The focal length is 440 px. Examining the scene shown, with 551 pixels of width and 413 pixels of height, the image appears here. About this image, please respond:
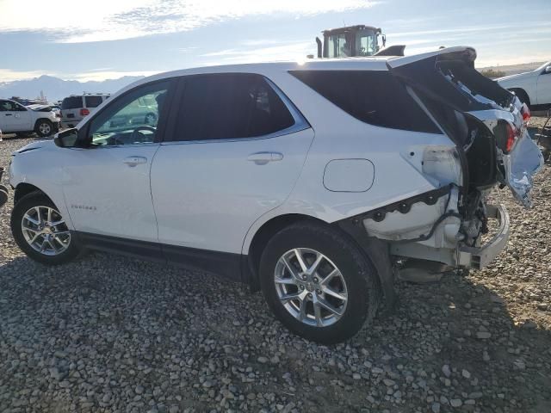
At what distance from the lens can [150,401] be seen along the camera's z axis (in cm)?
256

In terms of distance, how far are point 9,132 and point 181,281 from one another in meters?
17.6

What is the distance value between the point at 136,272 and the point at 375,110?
9.05ft

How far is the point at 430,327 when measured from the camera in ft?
10.5

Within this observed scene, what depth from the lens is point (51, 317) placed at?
3453 mm

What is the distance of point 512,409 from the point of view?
2406 millimetres

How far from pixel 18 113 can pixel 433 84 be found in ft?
63.4

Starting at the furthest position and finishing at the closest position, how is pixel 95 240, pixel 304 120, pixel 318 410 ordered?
pixel 95 240
pixel 304 120
pixel 318 410

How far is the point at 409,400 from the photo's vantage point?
252 centimetres

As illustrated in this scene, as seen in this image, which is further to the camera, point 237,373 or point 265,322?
point 265,322

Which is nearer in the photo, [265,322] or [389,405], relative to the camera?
[389,405]

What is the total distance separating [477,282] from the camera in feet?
12.5

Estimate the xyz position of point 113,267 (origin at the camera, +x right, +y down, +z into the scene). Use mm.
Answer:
(-1598, 598, 4371)

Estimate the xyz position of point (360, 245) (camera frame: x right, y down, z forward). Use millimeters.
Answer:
(524, 242, 2744)

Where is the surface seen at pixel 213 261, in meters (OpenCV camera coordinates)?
(-0.47, 0.42, 3.32)

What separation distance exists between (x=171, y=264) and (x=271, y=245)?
1.02 metres

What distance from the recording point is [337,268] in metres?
2.82

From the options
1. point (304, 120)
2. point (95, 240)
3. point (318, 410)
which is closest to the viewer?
point (318, 410)

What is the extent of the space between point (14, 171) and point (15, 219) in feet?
1.61

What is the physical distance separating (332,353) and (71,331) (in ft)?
6.25

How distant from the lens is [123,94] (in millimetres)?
3719

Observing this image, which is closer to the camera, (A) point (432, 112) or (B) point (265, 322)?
(A) point (432, 112)

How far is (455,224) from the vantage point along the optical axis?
2.53 meters
